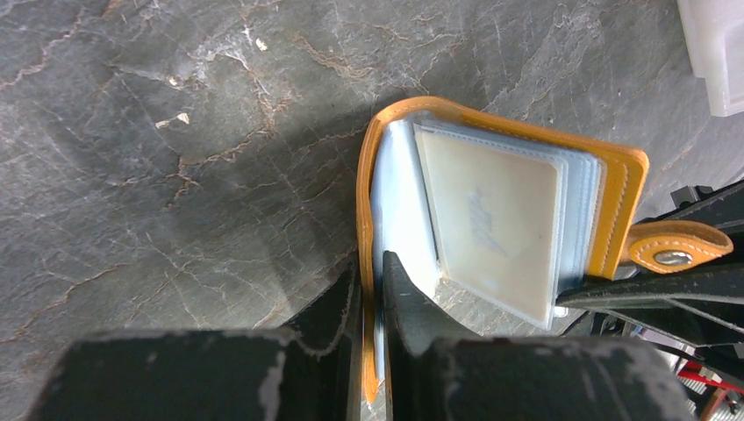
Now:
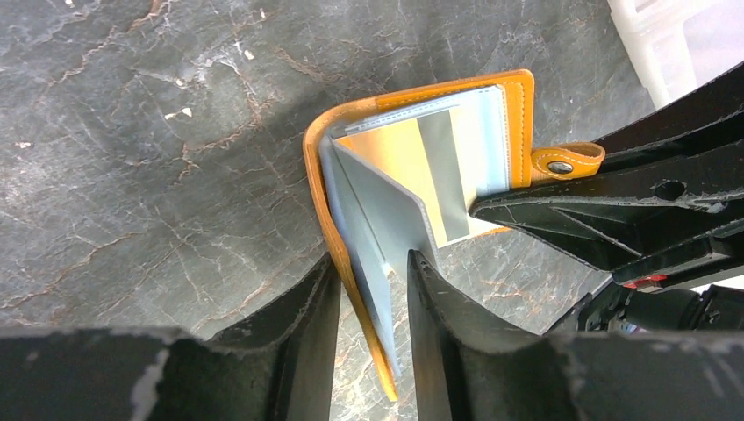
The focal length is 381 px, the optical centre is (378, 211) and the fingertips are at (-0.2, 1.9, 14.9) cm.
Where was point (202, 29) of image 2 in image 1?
[201, 12]
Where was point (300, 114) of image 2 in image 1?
[321, 117]
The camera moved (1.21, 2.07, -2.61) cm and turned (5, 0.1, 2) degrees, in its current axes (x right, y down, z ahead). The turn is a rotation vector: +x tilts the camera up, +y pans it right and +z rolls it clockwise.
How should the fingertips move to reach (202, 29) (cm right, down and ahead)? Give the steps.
Same point in image 1: (201, 12)
Lens distortion: small
Without the rotation = (201, 12) rotated by (-5, -0.1, -2) degrees = (201, 58)
Parallax in y = 58 - 29 = 29 px
Pixels from centre = 58 - 211 = -153 px
Depth = (focal length * move down - pixels from centre * move ahead) / parallax = (381 * 2.07 - (-153) * (-2.61)) / 29 = (788.67 - 399.33) / 29 = 389.34 / 29 = 13.4 cm
Right of the camera = (x - centre x) * depth / focal length = (202 - 378) * 13.4 / 381 = -6.2 cm
Down from the camera = (y - centre y) * depth / focal length = (29 - 211) * 13.4 / 381 = -6.4 cm
Offset = (right, down, depth) - fingertips = (-6.2, -6.4, 13.4) - (-0.2, 1.9, 14.9) = (-6.0, -8.3, -1.5) cm
Between the fingers? no
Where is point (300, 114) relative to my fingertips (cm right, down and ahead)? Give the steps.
Same point in image 1: (321, 117)
Lens distortion: small
Without the rotation = (321, 117) rotated by (-5, -0.1, -2) degrees = (319, 154)
Parallax in y = 154 - 114 = 40 px
Pixels from centre = 154 - 211 = -57 px
Depth = (focal length * move down - pixels from centre * move ahead) / parallax = (381 * 2.07 - (-57) * (-2.61)) / 40 = (788.67 - 148.77) / 40 = 639.9 / 40 = 16.0 cm
Right of the camera = (x - centre x) * depth / focal length = (300 - 378) * 16.0 / 381 = -3.3 cm
Down from the camera = (y - centre y) * depth / focal length = (114 - 211) * 16.0 / 381 = -4.1 cm
Offset = (right, down, depth) - fingertips = (-3.3, -4.1, 16.0) - (-0.2, 1.9, 14.9) = (-3.1, -6.0, 1.1) cm
Between the fingers? no
